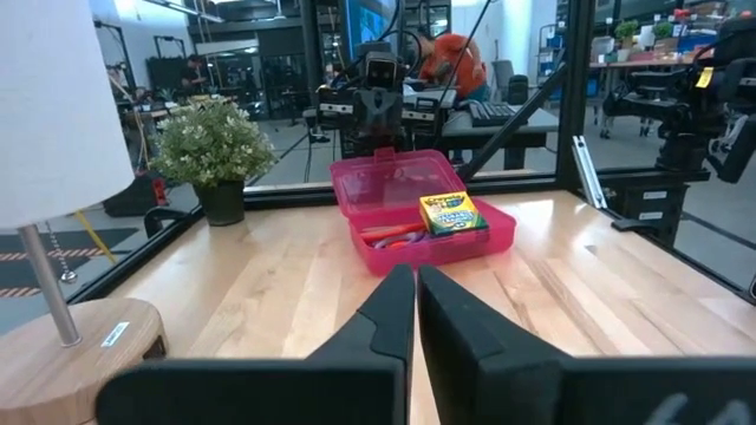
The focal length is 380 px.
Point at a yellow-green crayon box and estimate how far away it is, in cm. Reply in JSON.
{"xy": [450, 213], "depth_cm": 53.6}
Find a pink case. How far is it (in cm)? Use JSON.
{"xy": [382, 183], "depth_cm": 66.3}
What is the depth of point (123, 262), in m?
0.532
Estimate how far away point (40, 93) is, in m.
0.230
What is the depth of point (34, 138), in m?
0.231
